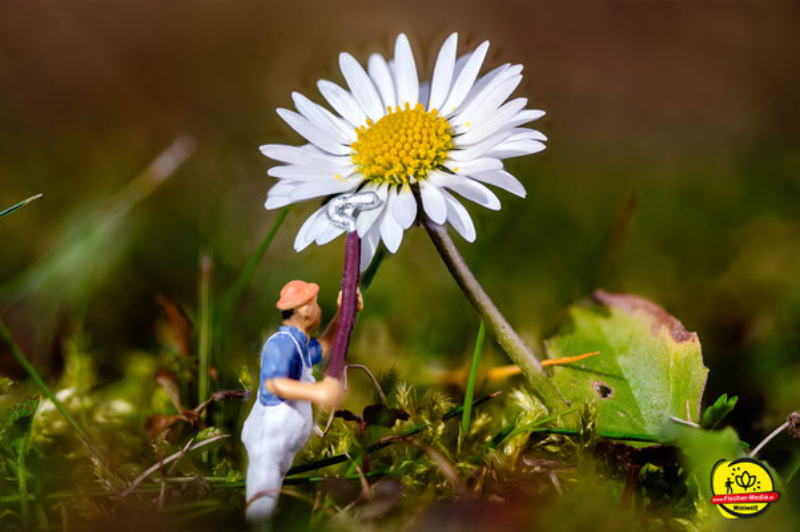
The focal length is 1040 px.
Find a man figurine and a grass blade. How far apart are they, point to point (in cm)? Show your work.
Man figurine: at (288, 395), depth ≈ 7.7 cm
Grass blade: at (204, 327), depth ≈ 10.2 cm
Gap in the image plane ≈ 1.1 cm
Depth gap = 10.2 − 7.7 = 2.5 cm
Straight-line distance = √(gap in the image plane² + depth gap²) = √(1.1² + 2.5²) = 2.7 cm
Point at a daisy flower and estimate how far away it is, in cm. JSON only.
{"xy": [405, 142], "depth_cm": 8.7}
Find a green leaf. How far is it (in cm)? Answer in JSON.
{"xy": [630, 363], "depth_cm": 9.6}
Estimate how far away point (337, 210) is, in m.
0.08
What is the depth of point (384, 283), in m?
0.12
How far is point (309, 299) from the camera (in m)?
0.08
